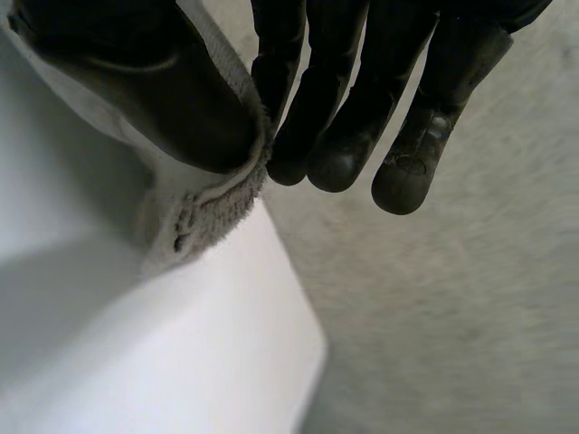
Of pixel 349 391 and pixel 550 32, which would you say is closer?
pixel 550 32

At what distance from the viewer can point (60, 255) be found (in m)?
0.296

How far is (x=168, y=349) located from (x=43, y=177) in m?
0.200

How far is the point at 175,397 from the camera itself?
1.142 ft

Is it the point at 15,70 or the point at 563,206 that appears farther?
the point at 563,206

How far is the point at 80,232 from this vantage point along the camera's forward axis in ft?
1.044

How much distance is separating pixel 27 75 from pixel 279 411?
49.4cm

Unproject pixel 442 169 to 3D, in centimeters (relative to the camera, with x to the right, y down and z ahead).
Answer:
(27.4, -7.8, 62.2)

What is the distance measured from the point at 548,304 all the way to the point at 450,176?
0.272m

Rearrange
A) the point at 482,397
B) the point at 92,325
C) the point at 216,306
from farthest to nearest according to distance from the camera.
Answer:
the point at 482,397, the point at 216,306, the point at 92,325

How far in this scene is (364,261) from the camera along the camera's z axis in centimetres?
69.3

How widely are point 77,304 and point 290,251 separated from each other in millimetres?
476

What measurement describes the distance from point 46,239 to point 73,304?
5.8 cm

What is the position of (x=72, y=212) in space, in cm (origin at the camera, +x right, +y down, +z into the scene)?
(-19.1, -0.2, 31.7)

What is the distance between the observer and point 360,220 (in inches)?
26.83

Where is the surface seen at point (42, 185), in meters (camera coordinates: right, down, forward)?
(-0.207, -0.024, 0.300)

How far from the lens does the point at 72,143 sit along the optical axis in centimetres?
33.8

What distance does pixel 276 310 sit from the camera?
0.598 m

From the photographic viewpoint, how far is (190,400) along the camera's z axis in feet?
1.188

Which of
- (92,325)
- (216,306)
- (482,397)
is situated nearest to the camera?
(92,325)

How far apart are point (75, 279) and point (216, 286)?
200 mm

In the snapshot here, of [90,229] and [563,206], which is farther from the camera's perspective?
[563,206]

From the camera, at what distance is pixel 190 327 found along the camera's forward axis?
1.314 ft
